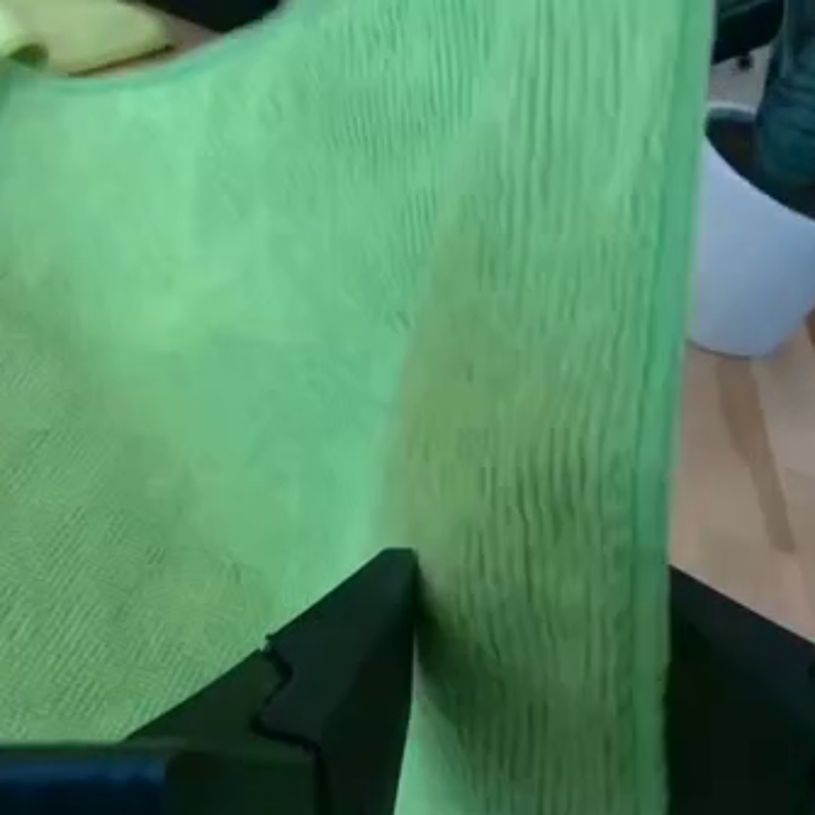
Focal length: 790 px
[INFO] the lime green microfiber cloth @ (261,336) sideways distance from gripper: 6.3 centimetres to the left
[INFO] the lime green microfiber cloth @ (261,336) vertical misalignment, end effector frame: 0.8 centimetres up
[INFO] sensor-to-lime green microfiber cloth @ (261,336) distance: 22.6 centimetres
